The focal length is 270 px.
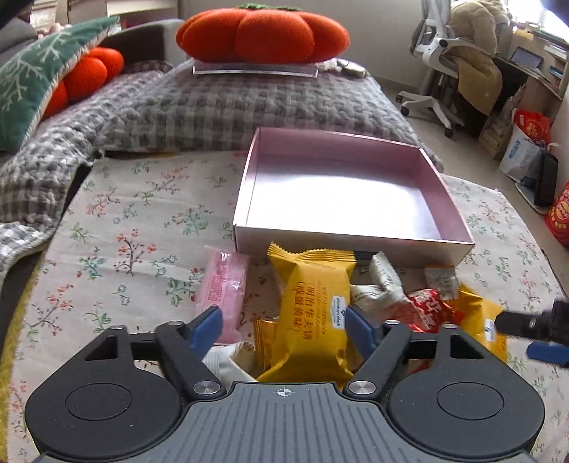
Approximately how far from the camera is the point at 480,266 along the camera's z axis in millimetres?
282

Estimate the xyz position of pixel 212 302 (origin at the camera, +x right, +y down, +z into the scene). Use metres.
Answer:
(-0.058, 0.044, 0.202)

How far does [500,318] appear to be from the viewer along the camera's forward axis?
16.9 centimetres

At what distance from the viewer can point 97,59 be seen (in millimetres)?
380

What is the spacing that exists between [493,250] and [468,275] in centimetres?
9.4

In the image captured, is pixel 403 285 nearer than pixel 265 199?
Yes

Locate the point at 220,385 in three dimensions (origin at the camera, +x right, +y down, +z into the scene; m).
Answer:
(-0.017, 0.037, 0.062)

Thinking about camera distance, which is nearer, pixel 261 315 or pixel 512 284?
pixel 261 315

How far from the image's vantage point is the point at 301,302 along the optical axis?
0.17 m

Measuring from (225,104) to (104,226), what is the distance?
0.24 metres

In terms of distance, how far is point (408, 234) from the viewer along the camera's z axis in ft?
0.98

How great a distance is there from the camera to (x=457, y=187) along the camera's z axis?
0.39 metres

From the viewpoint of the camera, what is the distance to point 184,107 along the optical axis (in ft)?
1.13

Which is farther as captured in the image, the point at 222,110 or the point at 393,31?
the point at 393,31

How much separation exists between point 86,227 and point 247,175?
0.700 feet

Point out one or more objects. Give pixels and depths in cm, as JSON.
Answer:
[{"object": "crinkled red wrapper", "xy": [427, 306], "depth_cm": 20.1}, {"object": "pink wrapped bar", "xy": [222, 285], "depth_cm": 21.3}, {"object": "shallow pink cardboard box", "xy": [341, 189], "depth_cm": 34.1}]

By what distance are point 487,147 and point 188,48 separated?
6.302 feet

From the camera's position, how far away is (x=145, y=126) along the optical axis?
0.34m
